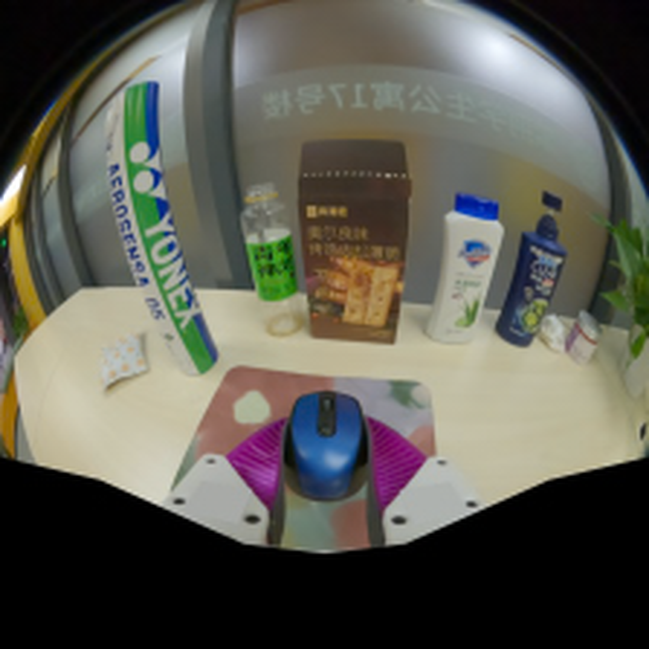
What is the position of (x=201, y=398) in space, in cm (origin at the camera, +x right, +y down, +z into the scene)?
(-15.6, 9.4, 28.4)

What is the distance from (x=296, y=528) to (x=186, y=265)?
670mm

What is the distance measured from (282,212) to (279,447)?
0.845 feet

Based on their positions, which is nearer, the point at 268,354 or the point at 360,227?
the point at 360,227

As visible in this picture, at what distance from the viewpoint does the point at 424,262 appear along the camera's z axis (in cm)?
47.6

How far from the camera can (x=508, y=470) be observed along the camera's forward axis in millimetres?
173

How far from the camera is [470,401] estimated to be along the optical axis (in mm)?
254

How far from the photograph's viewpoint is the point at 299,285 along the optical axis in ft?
1.91

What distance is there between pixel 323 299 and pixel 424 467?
0.25 meters

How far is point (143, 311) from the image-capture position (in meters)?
0.47

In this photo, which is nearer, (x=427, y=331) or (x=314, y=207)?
(x=314, y=207)

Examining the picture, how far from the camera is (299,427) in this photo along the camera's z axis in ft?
0.42

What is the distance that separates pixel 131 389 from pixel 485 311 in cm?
60.1

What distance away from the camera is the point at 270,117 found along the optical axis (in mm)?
350

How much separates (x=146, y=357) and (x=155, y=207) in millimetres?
264

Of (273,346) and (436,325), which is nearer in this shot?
(436,325)

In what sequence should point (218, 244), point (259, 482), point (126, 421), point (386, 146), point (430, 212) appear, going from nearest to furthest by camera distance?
1. point (259, 482)
2. point (386, 146)
3. point (126, 421)
4. point (430, 212)
5. point (218, 244)

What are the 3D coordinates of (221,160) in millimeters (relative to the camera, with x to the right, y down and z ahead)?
(-200, -315, 385)

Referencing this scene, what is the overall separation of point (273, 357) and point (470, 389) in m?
0.26

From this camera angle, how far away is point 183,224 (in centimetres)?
53.8

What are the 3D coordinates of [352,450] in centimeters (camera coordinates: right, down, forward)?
(1.4, 6.3, 11.5)

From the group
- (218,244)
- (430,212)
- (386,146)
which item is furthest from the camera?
(218,244)

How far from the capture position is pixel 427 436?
0.743ft
